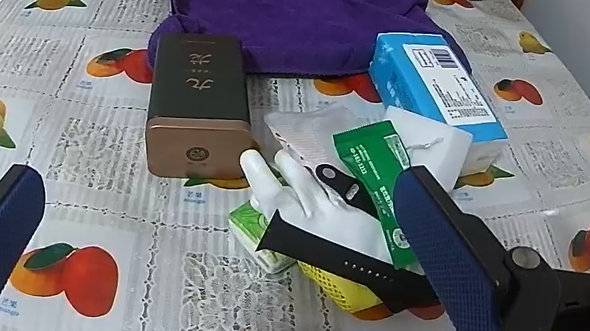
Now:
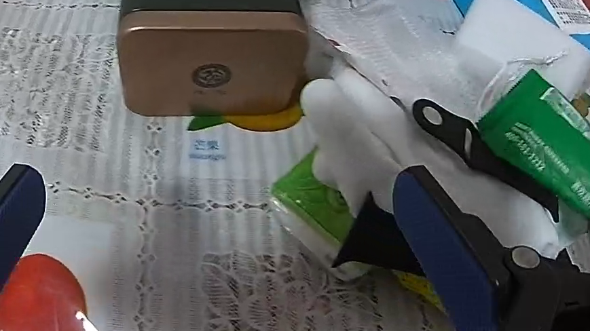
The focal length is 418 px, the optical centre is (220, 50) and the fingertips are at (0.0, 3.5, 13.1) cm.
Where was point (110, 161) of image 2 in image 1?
[137, 199]
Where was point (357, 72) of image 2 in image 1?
[285, 151]
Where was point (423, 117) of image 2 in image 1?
[322, 173]
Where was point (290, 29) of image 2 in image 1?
[242, 130]
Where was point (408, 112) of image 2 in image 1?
[313, 172]
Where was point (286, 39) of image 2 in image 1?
[240, 135]
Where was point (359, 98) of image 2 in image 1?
[283, 164]
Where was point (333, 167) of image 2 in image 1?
[260, 201]
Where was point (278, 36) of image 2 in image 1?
[235, 133]
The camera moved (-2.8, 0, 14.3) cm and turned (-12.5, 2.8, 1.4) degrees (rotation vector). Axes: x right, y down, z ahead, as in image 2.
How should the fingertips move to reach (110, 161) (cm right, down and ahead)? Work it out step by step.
Same point in image 1: (137, 199)
Lens distortion: too large to triangulate
Estimated depth ≈ 18.3 cm
Right of the camera ≈ -5.1 cm
Down from the camera ≈ 5.1 cm
Offset = (right, down, depth) - fingertips = (-5.1, 5.1, 18.3) - (0.0, 3.5, 13.1) = (-5.1, 1.6, 5.2) cm
If I closed now, would that point be between the fingertips? no
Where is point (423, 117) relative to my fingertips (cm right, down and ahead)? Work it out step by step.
Same point in image 1: (322, 173)
Lens distortion: too large to triangulate
Estimated depth ≈ 16.2 cm
Right of the camera ≈ 8.7 cm
Down from the camera ≈ 2.9 cm
Offset = (right, down, depth) - fingertips = (8.7, 2.9, 16.2) - (0.0, 3.5, 13.1) = (8.7, -0.6, 3.1) cm
If I closed now, would that point be between the fingertips? no
